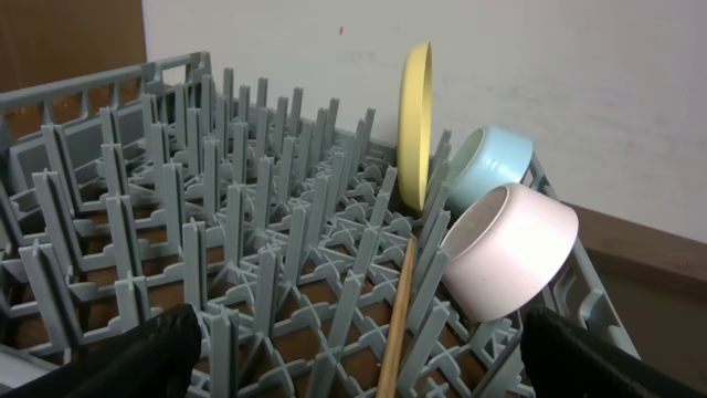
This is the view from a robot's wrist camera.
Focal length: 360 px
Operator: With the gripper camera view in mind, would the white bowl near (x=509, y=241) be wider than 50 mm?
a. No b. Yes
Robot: b. Yes
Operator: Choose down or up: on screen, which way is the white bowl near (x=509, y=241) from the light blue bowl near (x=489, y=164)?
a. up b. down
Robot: b. down
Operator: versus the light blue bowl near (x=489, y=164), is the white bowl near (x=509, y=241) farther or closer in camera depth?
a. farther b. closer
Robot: b. closer
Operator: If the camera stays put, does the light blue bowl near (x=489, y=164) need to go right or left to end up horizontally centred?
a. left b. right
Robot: a. left
